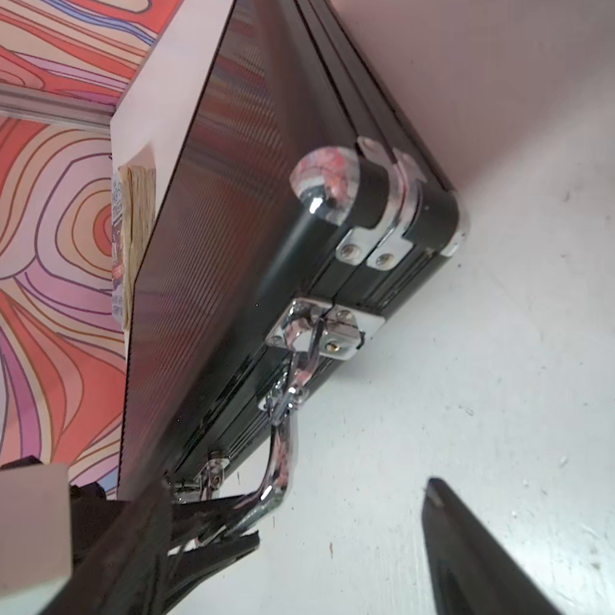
Give the horizontal offset in the image from the fingertips to the black case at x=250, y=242. -> Left by 18 mm
Distance the end effector must still advance to come level with the black case? -> Approximately 79 mm
